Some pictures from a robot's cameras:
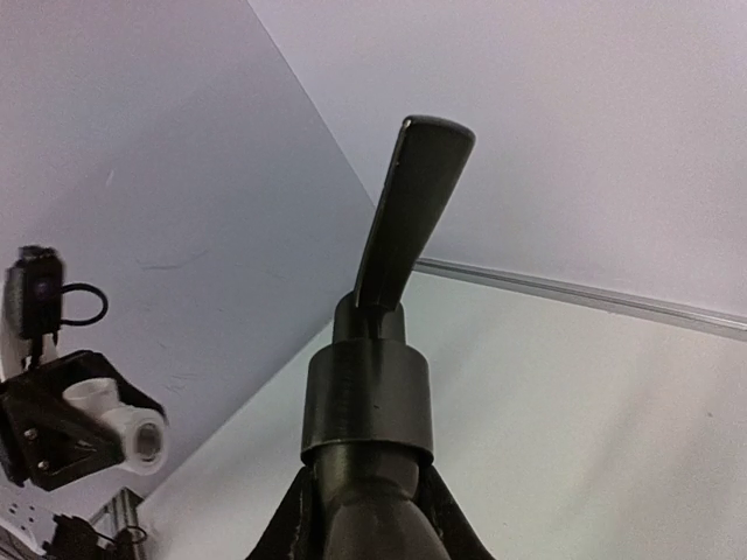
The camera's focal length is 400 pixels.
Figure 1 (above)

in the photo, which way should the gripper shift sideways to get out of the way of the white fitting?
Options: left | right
right
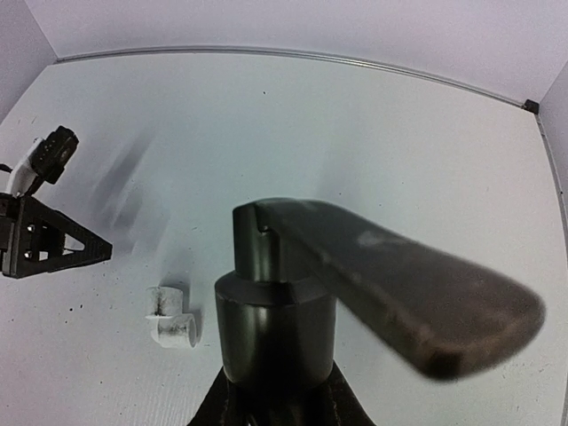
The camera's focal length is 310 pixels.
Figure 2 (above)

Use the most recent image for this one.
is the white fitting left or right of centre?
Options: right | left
left
